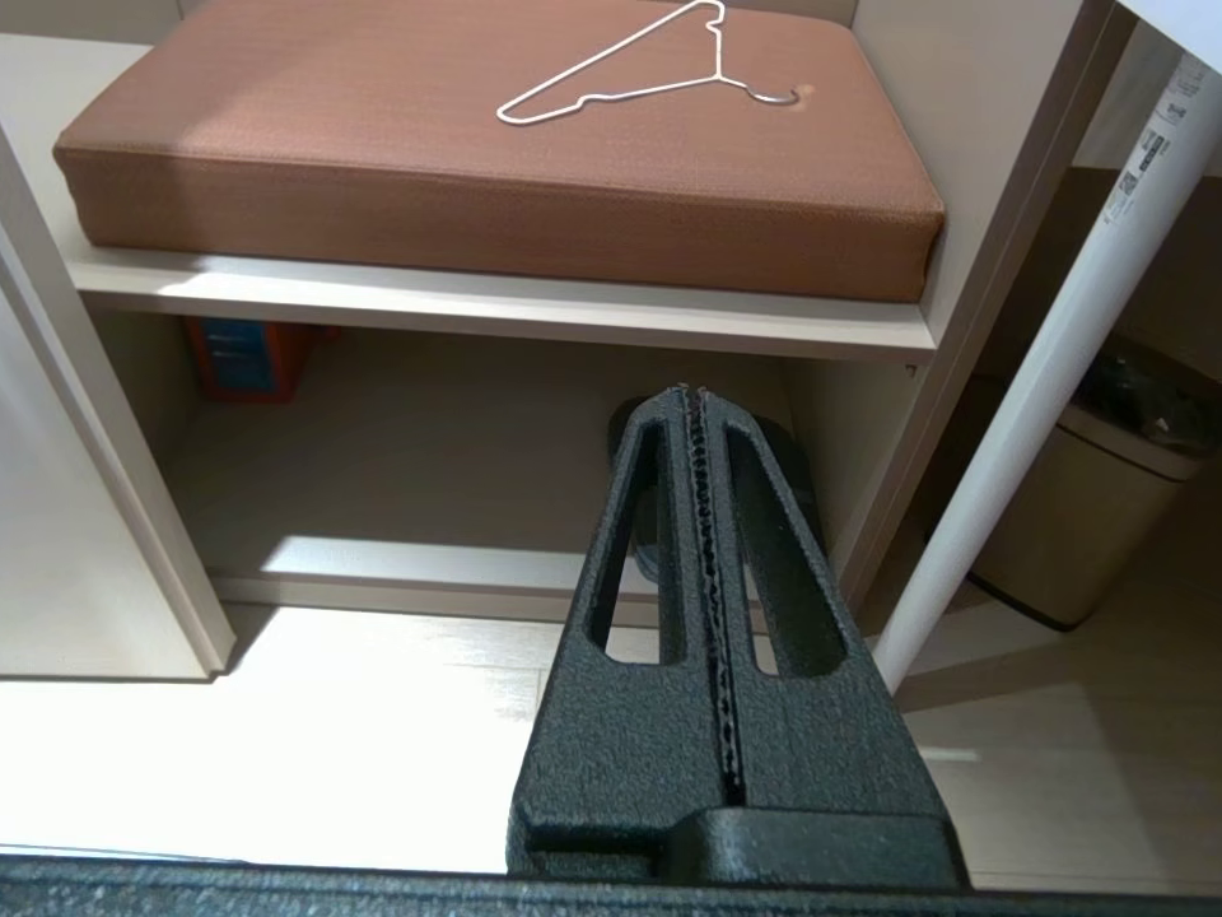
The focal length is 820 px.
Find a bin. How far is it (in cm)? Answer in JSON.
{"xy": [1146, 422], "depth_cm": 79.1}
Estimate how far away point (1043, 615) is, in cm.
97.4
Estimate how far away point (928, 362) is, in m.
0.658
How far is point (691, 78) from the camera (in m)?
0.754
